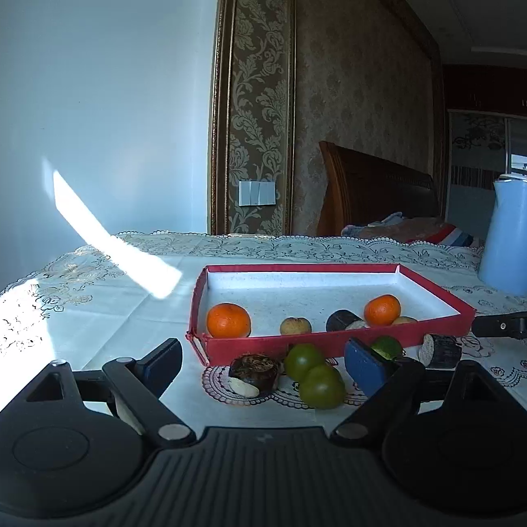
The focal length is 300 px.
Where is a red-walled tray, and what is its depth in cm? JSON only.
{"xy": [277, 291], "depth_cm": 42.5}
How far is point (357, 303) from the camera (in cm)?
39.6
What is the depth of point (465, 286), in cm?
46.6
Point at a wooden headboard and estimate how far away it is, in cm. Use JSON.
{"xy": [367, 189], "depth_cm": 152.4}
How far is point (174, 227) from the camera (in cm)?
99.0
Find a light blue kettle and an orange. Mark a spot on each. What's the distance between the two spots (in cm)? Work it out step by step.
Light blue kettle: at (518, 204), depth ≈ 41.3 cm
Orange: at (227, 321), depth ≈ 27.6 cm
Gap across the image ≈ 54.4 cm
Depth gap = 41.3 - 27.6 = 13.7 cm
Straight-line distance = √(gap across the image² + depth gap²) = √(54.4² + 13.7²) = 56.1 cm
